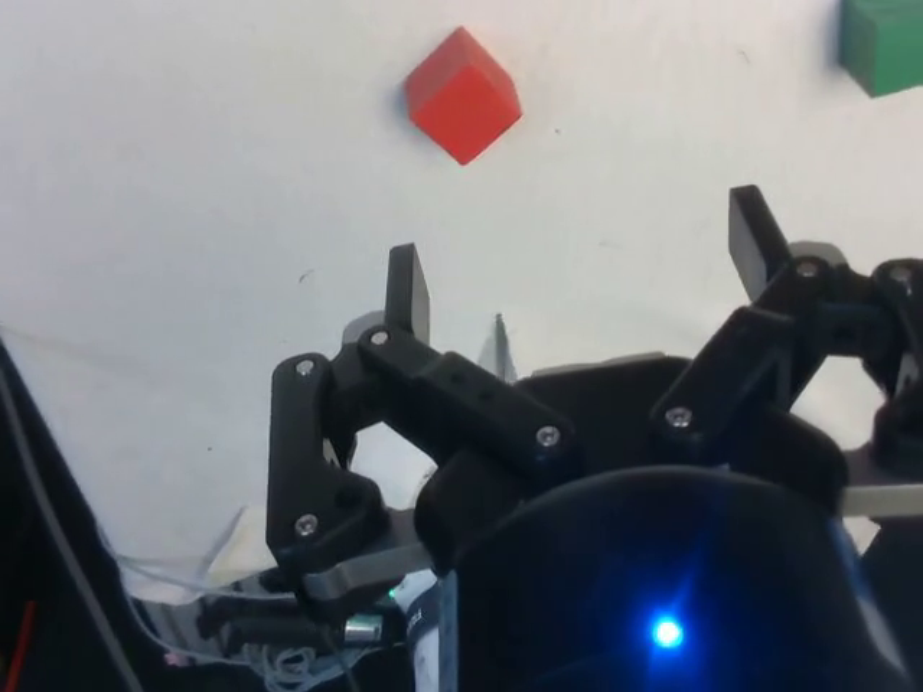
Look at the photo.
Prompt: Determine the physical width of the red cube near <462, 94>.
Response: 7 cm

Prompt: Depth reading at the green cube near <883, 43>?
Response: 52 cm

